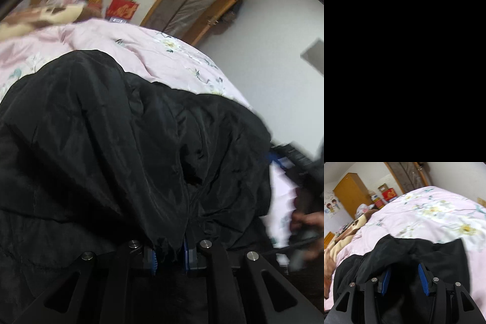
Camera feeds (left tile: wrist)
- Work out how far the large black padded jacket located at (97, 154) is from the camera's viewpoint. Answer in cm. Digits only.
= 9.8
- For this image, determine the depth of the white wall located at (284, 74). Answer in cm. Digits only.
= 87.5
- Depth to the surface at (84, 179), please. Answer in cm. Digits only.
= 9.4
